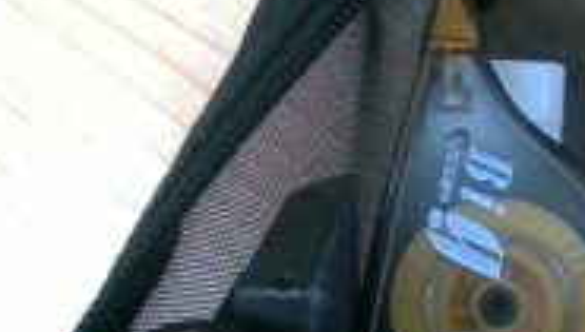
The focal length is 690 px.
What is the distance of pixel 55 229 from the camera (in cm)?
15.8

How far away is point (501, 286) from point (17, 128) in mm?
123

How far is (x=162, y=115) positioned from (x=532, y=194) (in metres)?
0.095

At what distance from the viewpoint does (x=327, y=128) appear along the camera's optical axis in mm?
148

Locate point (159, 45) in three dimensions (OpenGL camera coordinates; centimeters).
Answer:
(-2.8, 2.7, -16.3)

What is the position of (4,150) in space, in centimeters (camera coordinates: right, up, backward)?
(-6.2, 0.3, -16.6)

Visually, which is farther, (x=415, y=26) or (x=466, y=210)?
(x=415, y=26)

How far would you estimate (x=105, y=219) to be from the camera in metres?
0.156

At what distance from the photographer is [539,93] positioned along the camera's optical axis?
9.2cm

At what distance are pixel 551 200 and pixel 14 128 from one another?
4.94 inches

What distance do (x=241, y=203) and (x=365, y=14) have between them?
0.160 feet

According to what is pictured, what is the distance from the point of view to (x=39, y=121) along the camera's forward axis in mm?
166

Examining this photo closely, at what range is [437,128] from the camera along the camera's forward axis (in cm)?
8.9

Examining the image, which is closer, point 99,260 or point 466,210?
point 466,210

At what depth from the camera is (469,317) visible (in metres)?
0.081

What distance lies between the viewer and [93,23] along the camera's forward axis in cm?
16.9

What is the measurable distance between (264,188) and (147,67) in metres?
0.039

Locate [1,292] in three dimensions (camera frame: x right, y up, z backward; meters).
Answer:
(-0.060, -0.027, -0.158)

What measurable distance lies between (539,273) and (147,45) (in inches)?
4.34

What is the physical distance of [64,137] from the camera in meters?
0.163
